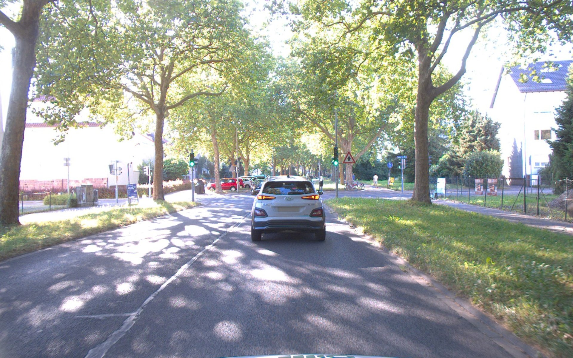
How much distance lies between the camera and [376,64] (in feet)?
51.8

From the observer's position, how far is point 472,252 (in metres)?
8.44

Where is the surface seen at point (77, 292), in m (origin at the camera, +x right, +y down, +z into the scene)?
(-2.97, 1.54, 6.69)

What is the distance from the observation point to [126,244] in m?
11.7

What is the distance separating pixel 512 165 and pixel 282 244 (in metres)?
54.4

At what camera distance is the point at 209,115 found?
47433mm

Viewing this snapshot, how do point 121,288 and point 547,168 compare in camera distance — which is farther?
point 547,168

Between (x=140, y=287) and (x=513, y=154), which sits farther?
(x=513, y=154)

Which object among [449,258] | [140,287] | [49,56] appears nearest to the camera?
[140,287]

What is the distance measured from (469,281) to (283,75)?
41225 mm

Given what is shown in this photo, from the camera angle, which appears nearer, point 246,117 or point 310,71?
point 310,71

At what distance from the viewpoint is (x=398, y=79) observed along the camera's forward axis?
87.7 feet

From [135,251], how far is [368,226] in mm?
6201

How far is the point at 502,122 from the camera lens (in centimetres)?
5353

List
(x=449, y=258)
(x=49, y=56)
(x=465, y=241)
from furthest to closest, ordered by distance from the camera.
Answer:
(x=49, y=56), (x=465, y=241), (x=449, y=258)

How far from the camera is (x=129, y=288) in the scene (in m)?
6.90

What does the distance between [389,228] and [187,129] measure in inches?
1517

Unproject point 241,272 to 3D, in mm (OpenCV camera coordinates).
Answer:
(-821, 1509, 7942)

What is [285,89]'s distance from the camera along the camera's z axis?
149ft

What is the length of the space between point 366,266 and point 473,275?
2.48m

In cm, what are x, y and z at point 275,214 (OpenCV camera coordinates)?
(-35, 84, 1101)

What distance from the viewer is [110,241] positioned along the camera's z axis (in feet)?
40.8

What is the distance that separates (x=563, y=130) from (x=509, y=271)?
28.2 m
